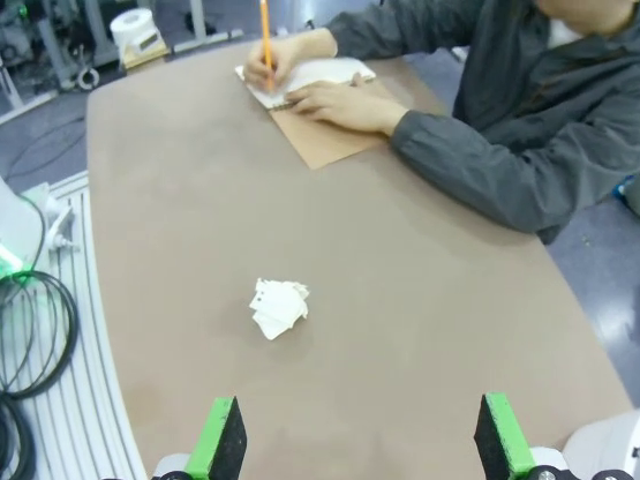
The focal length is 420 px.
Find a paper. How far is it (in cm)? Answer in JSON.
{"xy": [278, 305], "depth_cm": 45.0}
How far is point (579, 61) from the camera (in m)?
0.501
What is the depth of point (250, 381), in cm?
44.4
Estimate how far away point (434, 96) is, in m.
0.691
